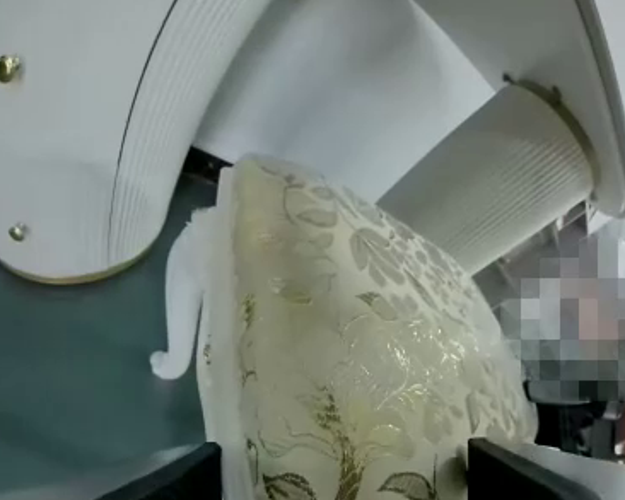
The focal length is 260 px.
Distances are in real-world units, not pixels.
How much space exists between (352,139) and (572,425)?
1.047 m

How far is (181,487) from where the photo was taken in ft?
0.171

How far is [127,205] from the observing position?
1.552ft

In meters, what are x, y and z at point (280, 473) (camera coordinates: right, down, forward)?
(-0.012, 0.070, 0.062)

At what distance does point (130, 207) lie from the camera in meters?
0.477

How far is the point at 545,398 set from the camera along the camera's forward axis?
17.5 cm

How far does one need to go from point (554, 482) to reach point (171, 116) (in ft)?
1.839

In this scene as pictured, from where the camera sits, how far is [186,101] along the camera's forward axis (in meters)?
0.401

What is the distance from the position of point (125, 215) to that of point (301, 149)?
0.683 metres

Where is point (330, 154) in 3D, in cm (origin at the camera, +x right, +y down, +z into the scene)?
(6.5, -37.5, 102.4)

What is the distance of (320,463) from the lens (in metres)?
0.068

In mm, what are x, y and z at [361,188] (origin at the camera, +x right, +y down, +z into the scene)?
(206, -271, 1131)

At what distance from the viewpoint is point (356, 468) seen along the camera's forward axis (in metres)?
0.071

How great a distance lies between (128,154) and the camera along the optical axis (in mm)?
424

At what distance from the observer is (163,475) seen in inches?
2.09
